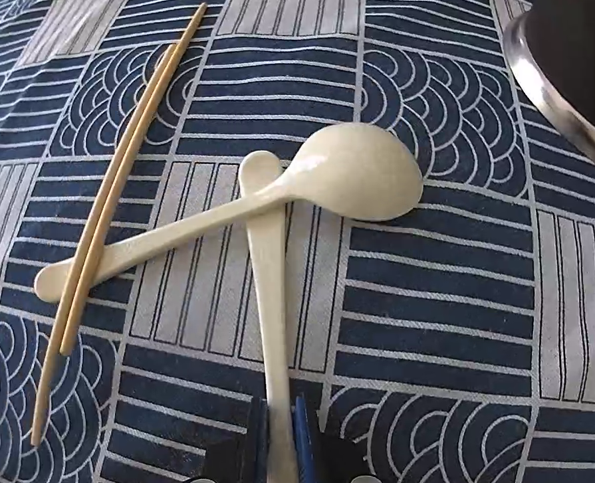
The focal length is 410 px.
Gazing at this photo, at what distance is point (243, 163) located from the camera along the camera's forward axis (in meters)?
0.16

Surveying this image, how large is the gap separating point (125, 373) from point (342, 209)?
0.315ft

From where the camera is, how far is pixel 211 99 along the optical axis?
173 millimetres

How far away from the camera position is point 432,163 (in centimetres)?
15.2

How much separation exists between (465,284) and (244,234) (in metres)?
0.08

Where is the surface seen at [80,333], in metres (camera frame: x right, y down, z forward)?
(-0.084, 0.033, 0.139)

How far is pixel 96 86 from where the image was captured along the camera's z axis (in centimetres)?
18.7

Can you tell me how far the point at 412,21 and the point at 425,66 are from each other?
0.04 m

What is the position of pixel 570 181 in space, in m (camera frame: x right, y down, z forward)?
(0.116, -0.031, 0.146)

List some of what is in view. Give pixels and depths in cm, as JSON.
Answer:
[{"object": "blue patterned tablecloth", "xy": [441, 292], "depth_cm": 13.3}]

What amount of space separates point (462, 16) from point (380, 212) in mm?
138

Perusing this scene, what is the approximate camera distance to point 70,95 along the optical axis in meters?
0.19

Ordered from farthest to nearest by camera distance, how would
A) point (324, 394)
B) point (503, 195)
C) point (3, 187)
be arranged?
point (3, 187)
point (503, 195)
point (324, 394)

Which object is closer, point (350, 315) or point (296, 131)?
point (350, 315)

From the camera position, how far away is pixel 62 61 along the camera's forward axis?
20.1 cm

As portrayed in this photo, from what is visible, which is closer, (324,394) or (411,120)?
(324,394)

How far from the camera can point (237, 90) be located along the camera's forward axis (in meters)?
0.17

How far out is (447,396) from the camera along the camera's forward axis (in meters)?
0.12
